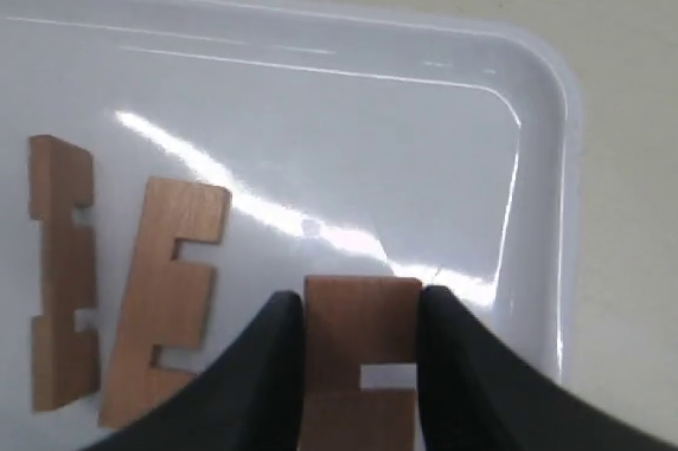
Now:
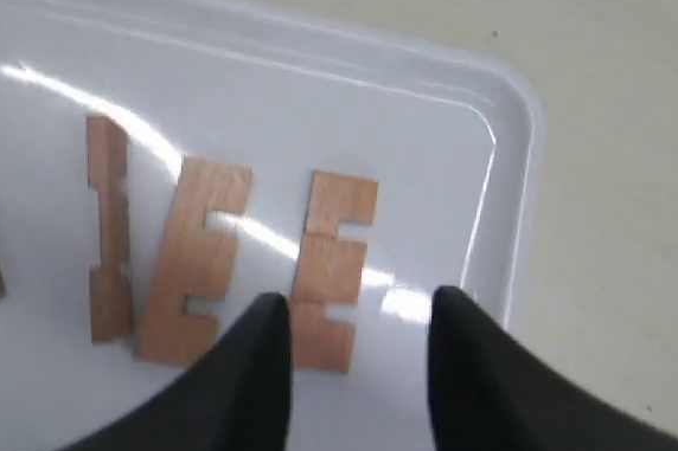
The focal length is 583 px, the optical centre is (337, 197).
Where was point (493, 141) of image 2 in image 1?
[518, 125]
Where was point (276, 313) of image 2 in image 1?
on the gripper
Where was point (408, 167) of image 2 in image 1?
[414, 169]
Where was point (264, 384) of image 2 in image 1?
on the gripper
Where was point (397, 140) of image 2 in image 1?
[399, 138]
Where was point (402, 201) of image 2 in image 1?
[410, 210]
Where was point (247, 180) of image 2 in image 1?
[222, 200]
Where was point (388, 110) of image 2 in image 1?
[385, 105]
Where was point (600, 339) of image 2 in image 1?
out of view
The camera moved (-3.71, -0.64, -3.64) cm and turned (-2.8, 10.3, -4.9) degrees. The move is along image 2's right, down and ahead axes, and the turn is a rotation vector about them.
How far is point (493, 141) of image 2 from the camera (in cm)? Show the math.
Match in image 1: (518, 125)
Lens distortion: small
With the camera's turn undone = (518, 125) rotated by (2.8, -10.3, 4.9) degrees = (415, 110)
Shift in x = 415 - 493 = -78 px
Pixels from centre = 415 - 337 = 78 px
Depth = (focal length * move right - pixels from centre * move ahead) / shift = (583 * (-3.71) - 78 * (-3.64)) / (-78) = (-2162.93 - (-283.92)) / (-78) = -1879.01 / (-78) = 24.1 cm
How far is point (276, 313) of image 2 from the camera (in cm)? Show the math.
Match in image 1: it moves with the camera, so can't triangulate
Depth by eye ≈ 12.5 cm
